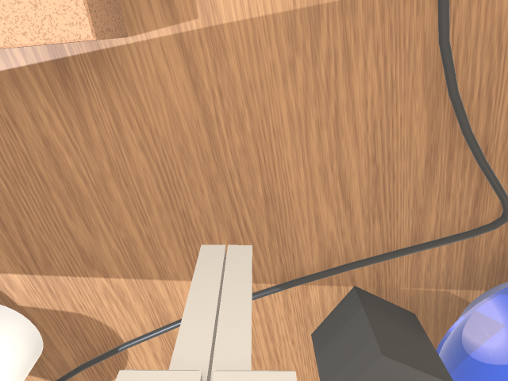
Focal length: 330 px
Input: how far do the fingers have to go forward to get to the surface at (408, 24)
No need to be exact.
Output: 2 inches from the fingertips.
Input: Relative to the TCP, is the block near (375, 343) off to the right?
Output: Yes.
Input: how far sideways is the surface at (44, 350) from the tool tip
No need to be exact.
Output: 6 inches to the left, approximately.
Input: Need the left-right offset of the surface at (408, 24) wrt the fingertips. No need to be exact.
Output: Something like 3 inches to the right.
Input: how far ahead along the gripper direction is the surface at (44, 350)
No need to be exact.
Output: Around 2 inches forward.
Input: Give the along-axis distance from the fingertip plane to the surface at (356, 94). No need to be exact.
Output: Still 2 inches.
